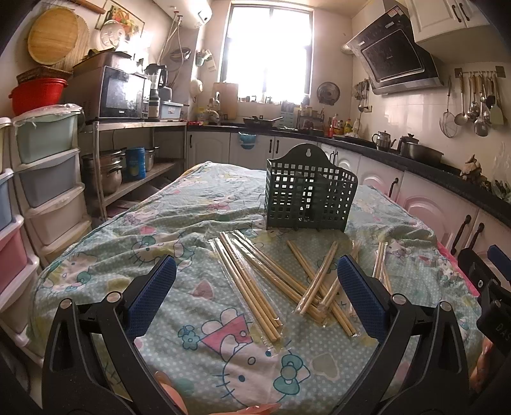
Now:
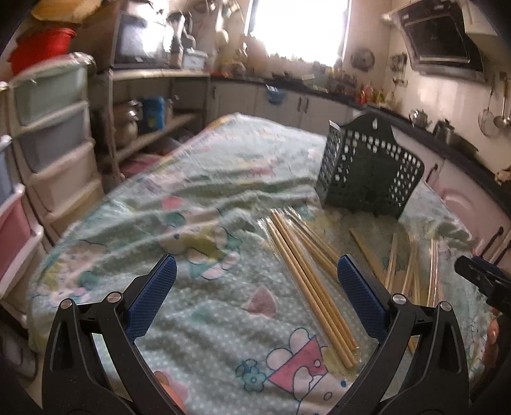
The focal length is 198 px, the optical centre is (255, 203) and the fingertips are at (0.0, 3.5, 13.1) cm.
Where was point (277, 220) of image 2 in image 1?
[223, 238]
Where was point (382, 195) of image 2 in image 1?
[320, 212]
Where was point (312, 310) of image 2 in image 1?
[242, 296]
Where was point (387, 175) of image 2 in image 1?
[326, 195]
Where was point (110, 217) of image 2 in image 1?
[101, 239]
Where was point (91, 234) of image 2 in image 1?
[87, 248]
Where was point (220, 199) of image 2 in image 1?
[182, 227]
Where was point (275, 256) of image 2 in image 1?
[217, 262]
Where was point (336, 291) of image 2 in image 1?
[267, 285]
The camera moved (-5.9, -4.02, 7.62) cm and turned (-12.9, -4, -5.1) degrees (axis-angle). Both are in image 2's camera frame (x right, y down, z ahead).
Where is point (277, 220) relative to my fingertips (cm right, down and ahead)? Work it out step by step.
In image 1: (223, 238)
Lens distortion: small
Without the rotation = (223, 238) rotated by (12.9, 4, 5.1) degrees = (236, 191)
Shift in x = 236 - 277 = -41 px
Pixels from centre = 236 - 255 = -19 px
Depth = (focal length * move right - pixels from centre * move ahead) / shift = (198 * (-5.9) - (-19) * 7.62) / (-41) = (-1168.2 - (-144.78)) / (-41) = -1023.42 / (-41) = 25.0 cm
Right of the camera = (x - centre x) * depth / focal length = (277 - 255) * 25.0 / 198 = 2.8 cm
Down from the camera = (y - centre y) * depth / focal length = (220 - 203) * 25.0 / 198 = 2.1 cm
From the fingertips = (right, down, depth) - fingertips = (2.8, 2.1, 25.0) - (0.0, 3.5, 13.1) = (2.8, -1.4, 11.9) cm
Would closing now pinch that exact spot? no
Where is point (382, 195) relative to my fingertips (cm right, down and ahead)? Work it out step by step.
In image 1: (320, 212)
Lens distortion: too large to triangulate
Estimated depth: about 28.1 cm
Right of the camera: about 21.4 cm
Down from the camera: about -1.4 cm
From the fingertips = (right, down, depth) - fingertips = (21.4, -1.4, 28.1) - (0.0, 3.5, 13.1) = (21.4, -4.9, 15.0) cm
Would closing now pinch that exact spot? no
